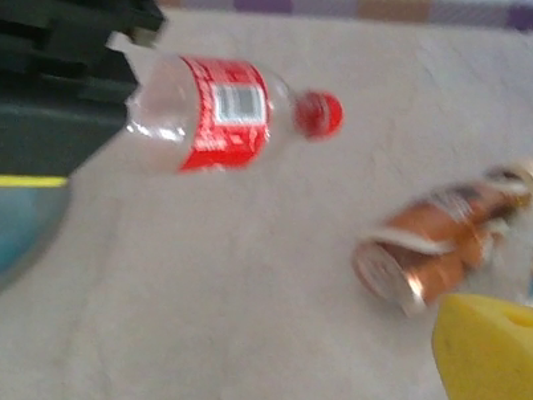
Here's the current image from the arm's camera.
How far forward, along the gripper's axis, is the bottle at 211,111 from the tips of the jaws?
Looks like 164 mm.
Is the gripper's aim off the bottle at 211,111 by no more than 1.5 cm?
no
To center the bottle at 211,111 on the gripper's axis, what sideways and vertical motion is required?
Move the gripper 7 mm to the right and 33 mm down.
